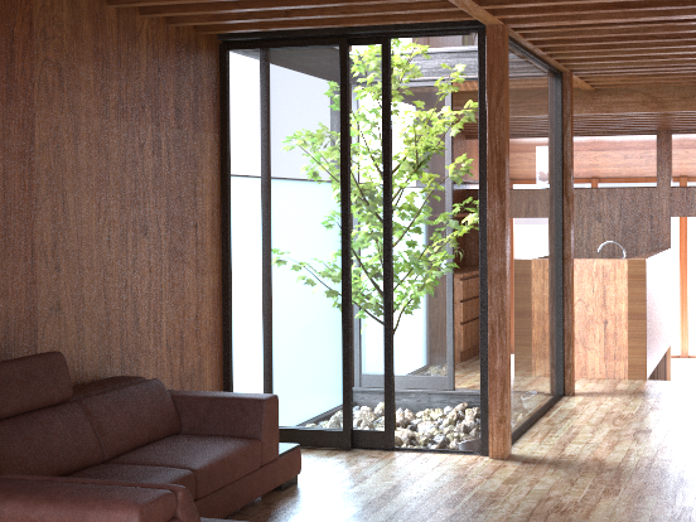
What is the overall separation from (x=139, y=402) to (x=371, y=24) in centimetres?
226

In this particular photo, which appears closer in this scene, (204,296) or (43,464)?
(43,464)

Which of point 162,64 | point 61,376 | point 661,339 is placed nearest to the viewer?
point 61,376

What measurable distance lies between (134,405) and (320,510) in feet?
3.06

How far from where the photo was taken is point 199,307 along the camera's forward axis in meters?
6.22

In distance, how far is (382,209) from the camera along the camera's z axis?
614cm

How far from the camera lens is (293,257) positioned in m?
6.31

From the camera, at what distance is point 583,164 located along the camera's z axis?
36.4 feet

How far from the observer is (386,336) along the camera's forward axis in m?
6.17

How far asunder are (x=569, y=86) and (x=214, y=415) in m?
3.86

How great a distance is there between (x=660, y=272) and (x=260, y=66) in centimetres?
471

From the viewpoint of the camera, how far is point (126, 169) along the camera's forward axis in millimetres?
5523

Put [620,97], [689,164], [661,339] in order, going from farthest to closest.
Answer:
[689,164] > [661,339] > [620,97]

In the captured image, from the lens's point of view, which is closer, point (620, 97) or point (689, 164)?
point (620, 97)

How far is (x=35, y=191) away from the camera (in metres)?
4.87

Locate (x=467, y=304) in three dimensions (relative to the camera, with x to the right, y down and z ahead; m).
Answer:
(1.05, 0.38, 9.79)

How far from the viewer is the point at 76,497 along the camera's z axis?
121 inches

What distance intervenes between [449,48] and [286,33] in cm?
215

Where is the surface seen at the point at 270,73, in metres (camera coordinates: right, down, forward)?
(-0.43, -1.05, 6.31)

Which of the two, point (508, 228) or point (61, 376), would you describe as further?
point (508, 228)

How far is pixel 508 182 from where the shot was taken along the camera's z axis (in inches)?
232

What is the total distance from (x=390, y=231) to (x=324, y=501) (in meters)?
1.62

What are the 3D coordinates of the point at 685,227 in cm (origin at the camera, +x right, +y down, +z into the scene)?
(394, -39, 1277)
